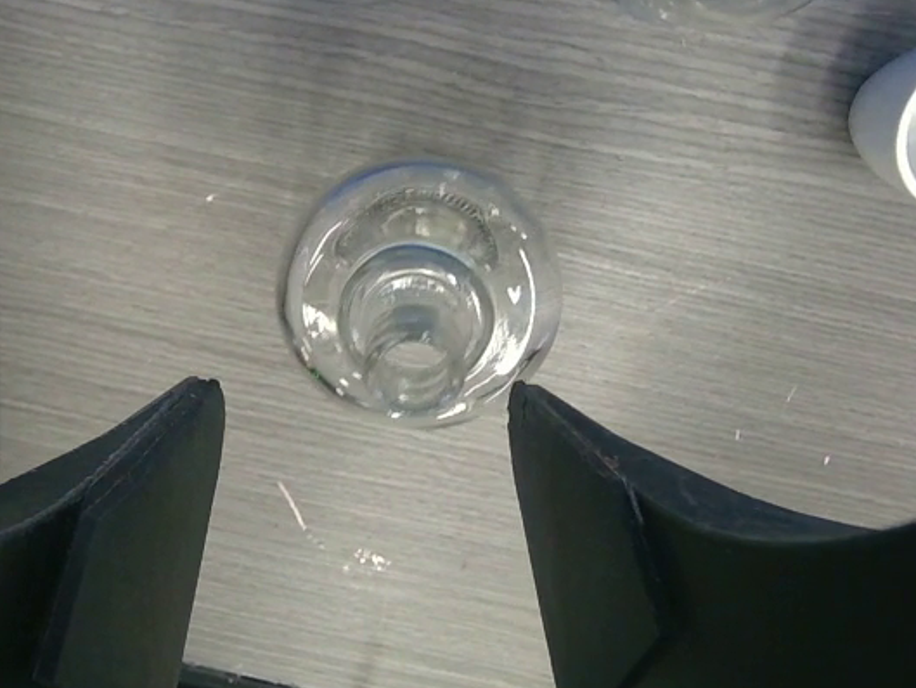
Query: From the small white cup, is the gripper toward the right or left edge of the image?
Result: left
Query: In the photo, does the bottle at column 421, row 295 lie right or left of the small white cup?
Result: left
